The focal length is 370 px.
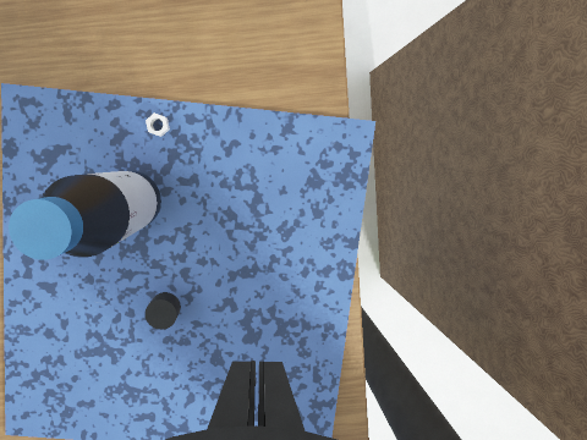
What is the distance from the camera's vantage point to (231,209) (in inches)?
12.58

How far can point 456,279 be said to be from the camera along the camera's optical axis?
2.701 ft

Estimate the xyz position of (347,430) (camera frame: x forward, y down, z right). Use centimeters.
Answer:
(36.9, 20.5, 5.2)

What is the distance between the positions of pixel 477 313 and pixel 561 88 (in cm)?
42.9

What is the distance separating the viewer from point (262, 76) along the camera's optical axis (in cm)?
30.8

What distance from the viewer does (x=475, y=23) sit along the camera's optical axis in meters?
0.671

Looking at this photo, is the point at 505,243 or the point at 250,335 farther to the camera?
the point at 505,243

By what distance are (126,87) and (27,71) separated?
0.080 meters

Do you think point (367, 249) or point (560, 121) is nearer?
point (560, 121)

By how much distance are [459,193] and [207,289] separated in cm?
61.6

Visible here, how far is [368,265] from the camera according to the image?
52.32 inches

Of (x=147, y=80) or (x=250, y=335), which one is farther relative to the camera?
(x=250, y=335)

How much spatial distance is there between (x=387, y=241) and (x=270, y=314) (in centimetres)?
94.7

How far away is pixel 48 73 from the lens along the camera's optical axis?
0.946ft

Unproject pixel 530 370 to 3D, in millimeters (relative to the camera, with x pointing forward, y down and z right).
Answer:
(628, 240, 372)

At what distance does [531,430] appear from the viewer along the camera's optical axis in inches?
59.18

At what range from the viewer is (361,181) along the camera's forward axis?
0.328 m
